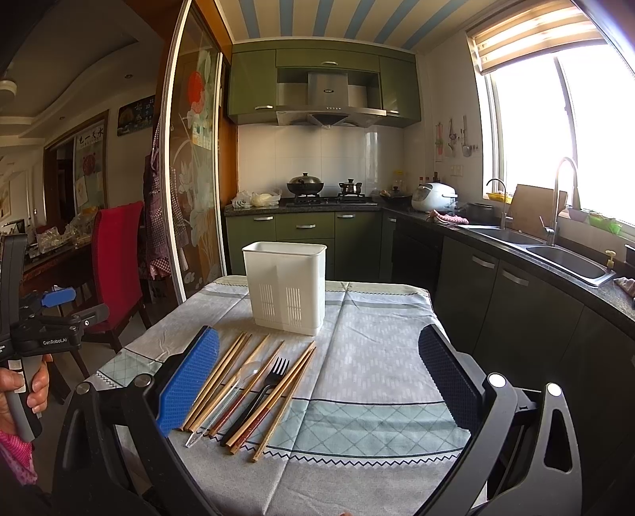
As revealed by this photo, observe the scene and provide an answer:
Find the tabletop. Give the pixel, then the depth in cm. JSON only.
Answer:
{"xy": [377, 357], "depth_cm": 37.0}

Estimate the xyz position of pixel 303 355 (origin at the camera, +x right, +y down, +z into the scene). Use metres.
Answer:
(-0.020, 0.152, 0.378)

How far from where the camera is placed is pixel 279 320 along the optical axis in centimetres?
44.5

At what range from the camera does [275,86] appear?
167.6 cm

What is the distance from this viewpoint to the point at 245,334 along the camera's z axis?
0.437 m

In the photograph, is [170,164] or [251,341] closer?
[251,341]

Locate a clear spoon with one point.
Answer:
(232, 393)

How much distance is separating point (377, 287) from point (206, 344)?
57.0 cm

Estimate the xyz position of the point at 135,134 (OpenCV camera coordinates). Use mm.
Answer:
(-2076, -1466, 1953)

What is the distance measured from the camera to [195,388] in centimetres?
8.4

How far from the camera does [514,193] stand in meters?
1.057

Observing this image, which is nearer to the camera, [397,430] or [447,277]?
[397,430]

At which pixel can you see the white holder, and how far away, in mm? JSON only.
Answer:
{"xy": [286, 287], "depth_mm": 415}

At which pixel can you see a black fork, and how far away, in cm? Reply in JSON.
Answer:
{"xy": [264, 391], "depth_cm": 29.9}

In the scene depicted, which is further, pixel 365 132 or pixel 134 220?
pixel 365 132

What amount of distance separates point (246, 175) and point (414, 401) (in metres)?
2.385

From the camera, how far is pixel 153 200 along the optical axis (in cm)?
109.5

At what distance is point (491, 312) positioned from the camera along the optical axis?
0.744 meters

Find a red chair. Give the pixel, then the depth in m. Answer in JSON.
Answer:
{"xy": [119, 269], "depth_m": 0.942}

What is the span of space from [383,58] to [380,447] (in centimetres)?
260.9

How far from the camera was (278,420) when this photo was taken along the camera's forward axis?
25.4cm

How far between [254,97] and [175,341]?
2.033 meters
